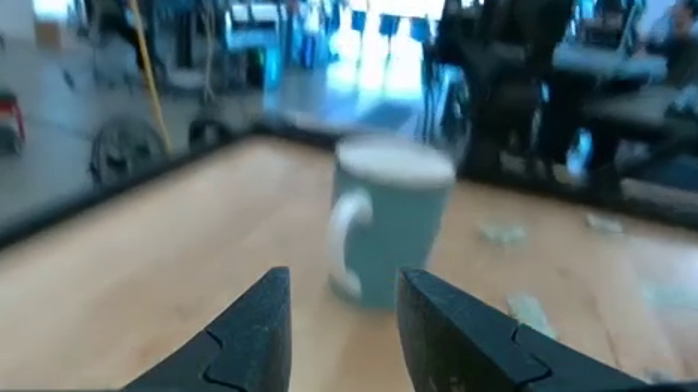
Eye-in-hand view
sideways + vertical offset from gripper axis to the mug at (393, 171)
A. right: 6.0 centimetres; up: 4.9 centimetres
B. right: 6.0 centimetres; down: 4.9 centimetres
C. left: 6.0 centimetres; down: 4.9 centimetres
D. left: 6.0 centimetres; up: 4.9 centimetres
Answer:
B
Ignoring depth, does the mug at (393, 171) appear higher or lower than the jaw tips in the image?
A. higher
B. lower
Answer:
A
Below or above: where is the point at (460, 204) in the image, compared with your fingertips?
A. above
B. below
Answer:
A
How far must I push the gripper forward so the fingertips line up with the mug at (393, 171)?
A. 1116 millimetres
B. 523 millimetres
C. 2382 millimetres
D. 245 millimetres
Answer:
D
